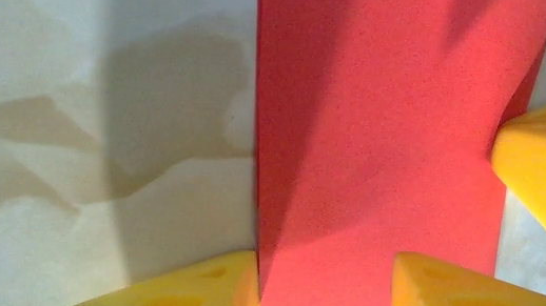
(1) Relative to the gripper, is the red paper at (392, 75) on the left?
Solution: No
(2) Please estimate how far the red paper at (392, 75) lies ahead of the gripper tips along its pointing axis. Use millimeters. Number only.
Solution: 23
